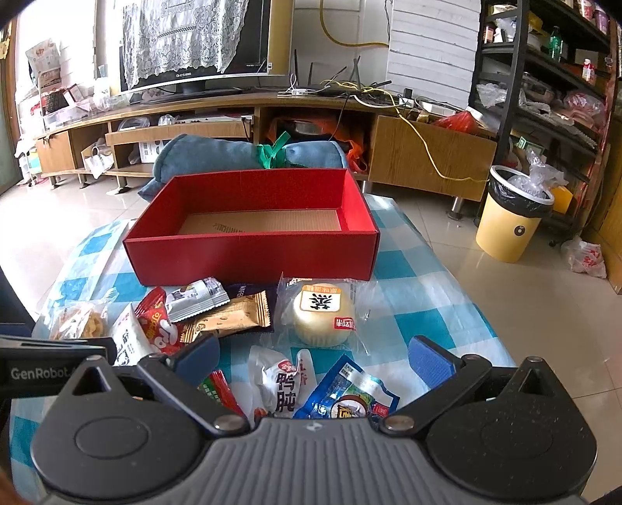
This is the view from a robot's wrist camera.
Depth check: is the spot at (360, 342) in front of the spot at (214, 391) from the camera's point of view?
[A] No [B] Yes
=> A
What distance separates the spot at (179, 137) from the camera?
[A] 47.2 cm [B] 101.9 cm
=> A
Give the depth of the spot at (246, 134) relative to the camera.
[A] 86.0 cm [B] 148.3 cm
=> A
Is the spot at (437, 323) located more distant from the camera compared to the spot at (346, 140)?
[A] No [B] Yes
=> A
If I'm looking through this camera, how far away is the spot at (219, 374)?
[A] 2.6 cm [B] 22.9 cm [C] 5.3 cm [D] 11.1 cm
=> B
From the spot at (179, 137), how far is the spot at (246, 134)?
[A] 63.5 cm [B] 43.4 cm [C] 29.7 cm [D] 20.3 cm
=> B
